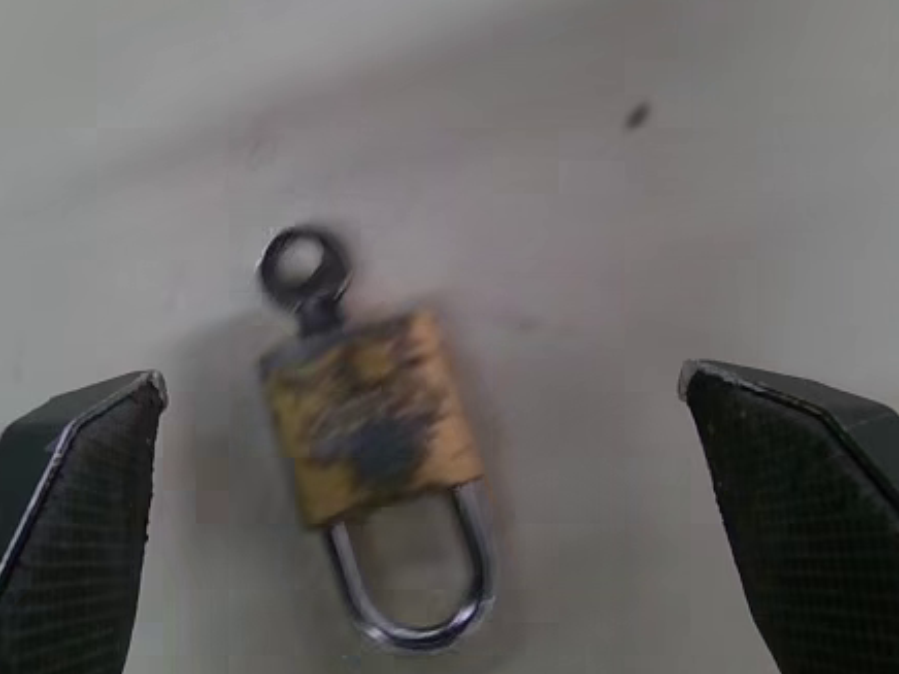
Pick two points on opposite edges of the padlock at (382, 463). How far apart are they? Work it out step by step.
Physical size ~ 5.9 cm
Edge pixels: (314, 228), (437, 649)
Size in pixels = sqrt((437 - 314)**2 + (649 - 228)**2) = 439 px
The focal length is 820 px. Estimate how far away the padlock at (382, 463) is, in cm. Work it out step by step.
Depth = focal length * physical size / size in pixels = 820 * 5.9 / 439 = 11.0 cm
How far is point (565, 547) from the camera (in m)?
0.10
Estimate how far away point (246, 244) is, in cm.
11.8
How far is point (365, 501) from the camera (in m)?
0.10
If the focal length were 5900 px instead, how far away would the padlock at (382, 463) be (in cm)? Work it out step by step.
Depth = focal length * physical size / size in pixels = 5900 * 5.9 / 439 = 79.3 cm
